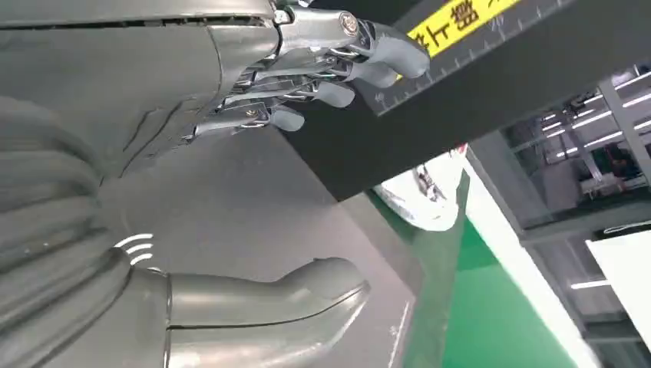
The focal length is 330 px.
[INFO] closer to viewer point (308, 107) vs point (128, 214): point (128, 214)
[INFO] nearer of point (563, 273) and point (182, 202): point (182, 202)
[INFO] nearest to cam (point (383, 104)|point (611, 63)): point (611, 63)
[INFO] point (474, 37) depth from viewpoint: 217 millimetres
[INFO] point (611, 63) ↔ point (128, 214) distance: 307 millimetres
